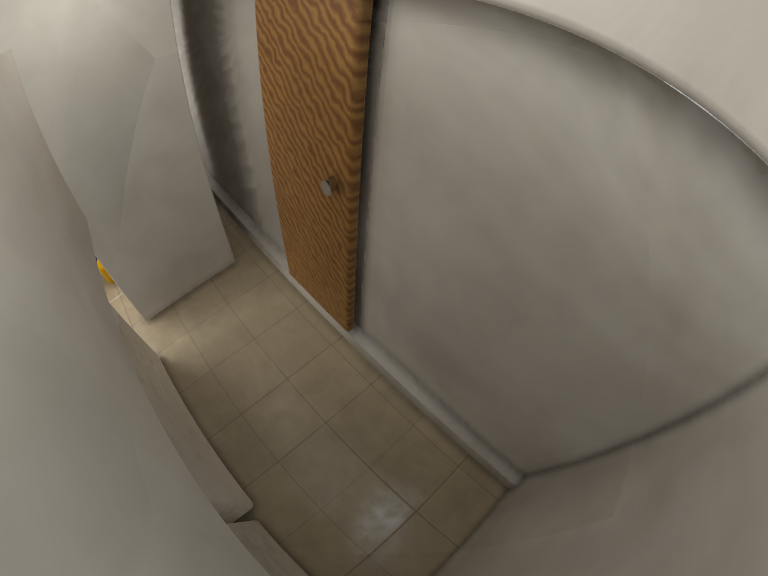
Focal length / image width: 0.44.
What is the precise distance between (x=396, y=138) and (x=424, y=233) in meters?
0.28

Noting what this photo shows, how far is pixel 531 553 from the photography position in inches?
28.27

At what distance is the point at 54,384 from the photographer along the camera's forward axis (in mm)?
267

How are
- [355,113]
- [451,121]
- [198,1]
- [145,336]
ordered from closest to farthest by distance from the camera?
[451,121], [355,113], [198,1], [145,336]

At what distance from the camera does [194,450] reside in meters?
1.05

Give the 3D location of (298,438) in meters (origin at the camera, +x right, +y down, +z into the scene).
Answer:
(-0.402, 0.708, 1.453)

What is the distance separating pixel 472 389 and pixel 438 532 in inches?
28.02

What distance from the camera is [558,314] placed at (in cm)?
75.6

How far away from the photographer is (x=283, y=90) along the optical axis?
938 mm

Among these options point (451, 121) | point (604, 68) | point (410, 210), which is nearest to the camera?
point (604, 68)

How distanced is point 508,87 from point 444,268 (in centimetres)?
56.1

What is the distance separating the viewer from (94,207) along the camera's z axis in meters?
1.08

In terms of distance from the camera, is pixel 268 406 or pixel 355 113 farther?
pixel 268 406

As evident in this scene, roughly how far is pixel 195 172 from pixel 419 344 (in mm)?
1330

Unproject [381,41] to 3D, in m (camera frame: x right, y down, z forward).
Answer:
(-0.006, -0.586, 0.658)

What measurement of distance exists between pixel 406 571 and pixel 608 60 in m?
1.79

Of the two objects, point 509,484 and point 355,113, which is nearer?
point 355,113

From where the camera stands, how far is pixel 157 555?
0.765 ft

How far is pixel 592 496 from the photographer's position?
2.332 feet

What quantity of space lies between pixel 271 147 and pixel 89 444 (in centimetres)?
120.6

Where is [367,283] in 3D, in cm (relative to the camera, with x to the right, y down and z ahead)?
(-6.9, -1.9, 140.8)

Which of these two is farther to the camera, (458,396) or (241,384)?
(241,384)

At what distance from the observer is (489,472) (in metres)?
1.42
